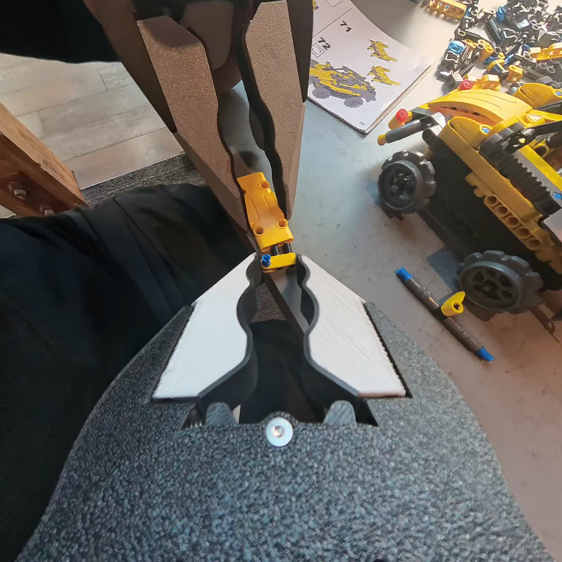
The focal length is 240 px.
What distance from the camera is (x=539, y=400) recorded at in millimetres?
138

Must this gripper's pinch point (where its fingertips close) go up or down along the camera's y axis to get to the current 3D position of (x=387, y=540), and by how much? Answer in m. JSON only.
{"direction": "down", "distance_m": 0.056}

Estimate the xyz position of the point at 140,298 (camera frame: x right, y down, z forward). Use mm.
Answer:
(-132, 16, 220)

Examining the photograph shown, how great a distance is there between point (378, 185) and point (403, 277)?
7.6 centimetres

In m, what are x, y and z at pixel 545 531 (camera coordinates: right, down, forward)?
(0.133, 0.126, 0.118)

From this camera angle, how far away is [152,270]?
0.240 meters

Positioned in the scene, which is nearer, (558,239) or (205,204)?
(558,239)

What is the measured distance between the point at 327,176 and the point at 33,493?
9.29 inches

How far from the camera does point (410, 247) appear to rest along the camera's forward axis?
16.5cm

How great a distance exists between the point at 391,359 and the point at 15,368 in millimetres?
167

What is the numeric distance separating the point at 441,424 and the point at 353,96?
24.7 centimetres

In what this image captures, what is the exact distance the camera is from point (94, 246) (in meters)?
0.232

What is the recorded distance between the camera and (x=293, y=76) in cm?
12.3

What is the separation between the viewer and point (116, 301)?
0.628ft

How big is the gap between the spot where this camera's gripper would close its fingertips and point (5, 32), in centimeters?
26.0

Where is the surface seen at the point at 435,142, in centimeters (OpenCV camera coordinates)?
(9.8, -8.8, 14.9)

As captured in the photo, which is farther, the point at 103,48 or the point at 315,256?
the point at 103,48

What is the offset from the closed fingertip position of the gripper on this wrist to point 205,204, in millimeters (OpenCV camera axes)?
(-93, -82, 141)

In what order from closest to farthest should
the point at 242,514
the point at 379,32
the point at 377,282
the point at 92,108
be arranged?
the point at 242,514, the point at 377,282, the point at 379,32, the point at 92,108

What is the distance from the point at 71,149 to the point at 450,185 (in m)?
1.374

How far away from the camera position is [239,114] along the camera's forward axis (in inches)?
7.60

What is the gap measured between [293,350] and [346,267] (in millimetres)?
155

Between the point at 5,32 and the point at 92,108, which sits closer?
the point at 5,32

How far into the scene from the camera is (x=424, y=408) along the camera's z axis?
0.060 metres

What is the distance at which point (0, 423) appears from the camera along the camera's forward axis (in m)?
0.101

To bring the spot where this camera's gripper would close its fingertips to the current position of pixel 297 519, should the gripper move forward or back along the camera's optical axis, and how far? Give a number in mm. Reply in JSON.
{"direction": "back", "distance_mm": 113}

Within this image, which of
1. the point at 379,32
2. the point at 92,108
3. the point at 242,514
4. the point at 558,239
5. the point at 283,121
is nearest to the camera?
the point at 242,514
